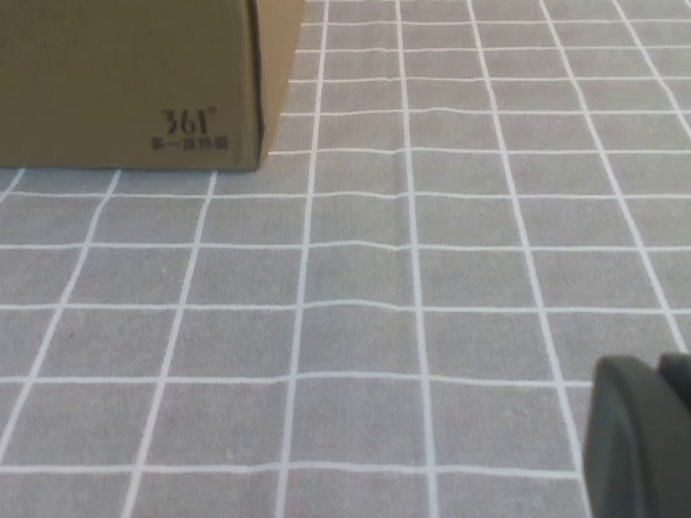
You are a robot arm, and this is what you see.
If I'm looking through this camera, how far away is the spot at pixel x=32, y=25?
Roughly 35.8 cm.
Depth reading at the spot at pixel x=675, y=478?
Roughly 8.7 cm.
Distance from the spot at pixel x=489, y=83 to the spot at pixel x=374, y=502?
Roughly 29.1 cm.
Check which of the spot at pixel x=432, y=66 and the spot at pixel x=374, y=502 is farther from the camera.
The spot at pixel x=432, y=66.
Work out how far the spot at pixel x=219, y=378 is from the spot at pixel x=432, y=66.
Roughly 27.0 cm.
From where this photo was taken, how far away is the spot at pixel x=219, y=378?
Roughly 30.2 cm.
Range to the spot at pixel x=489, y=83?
Roughly 47.9 cm.
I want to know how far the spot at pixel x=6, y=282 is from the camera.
Roughly 34.4 cm.
